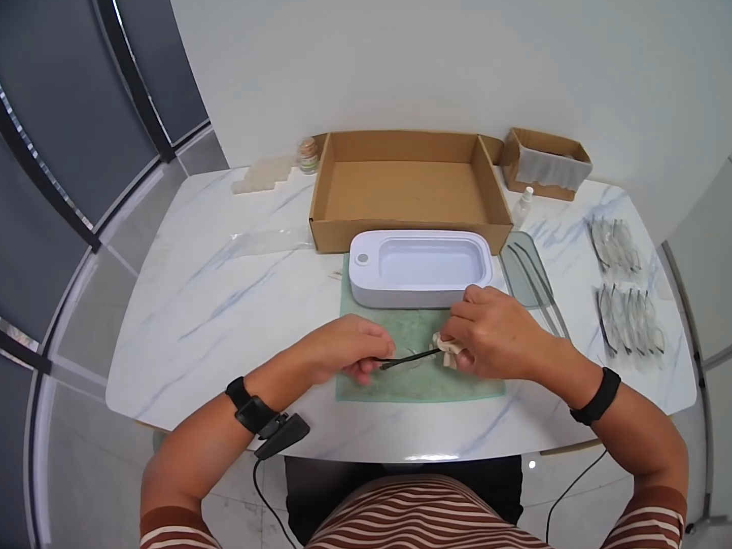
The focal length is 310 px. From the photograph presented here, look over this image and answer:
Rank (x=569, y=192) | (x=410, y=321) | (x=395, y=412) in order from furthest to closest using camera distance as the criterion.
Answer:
(x=569, y=192) → (x=410, y=321) → (x=395, y=412)

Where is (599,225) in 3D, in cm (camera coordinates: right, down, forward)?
(49.8, -11.2, 52.8)

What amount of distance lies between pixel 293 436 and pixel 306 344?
0.368 ft

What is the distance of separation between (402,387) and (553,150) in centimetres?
58.5

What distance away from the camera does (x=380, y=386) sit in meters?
0.42

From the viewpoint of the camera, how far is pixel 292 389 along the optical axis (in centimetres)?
32.1

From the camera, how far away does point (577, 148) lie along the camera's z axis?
54.0 cm

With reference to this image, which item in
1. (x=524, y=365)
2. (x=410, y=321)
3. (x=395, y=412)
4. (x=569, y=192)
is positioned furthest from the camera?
(x=569, y=192)

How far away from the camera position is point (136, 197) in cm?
205.2

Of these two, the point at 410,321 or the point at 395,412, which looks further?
the point at 410,321

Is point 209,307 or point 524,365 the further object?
point 209,307

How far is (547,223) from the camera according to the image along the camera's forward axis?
0.56 m

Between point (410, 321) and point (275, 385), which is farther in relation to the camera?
point (410, 321)

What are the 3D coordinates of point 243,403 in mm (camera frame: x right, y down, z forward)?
(-131, 134, 292)

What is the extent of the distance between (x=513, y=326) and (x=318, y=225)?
315mm

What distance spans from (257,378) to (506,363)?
0.872ft

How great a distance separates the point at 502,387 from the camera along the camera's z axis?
0.40 metres

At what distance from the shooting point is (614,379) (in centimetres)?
24.2

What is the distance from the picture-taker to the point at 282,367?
12.41 inches

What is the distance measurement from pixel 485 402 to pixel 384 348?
0.18 m

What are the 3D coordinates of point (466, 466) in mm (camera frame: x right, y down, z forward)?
(176, 338, 456)

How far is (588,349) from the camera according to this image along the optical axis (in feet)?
1.40

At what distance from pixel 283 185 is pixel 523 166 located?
19.88 inches
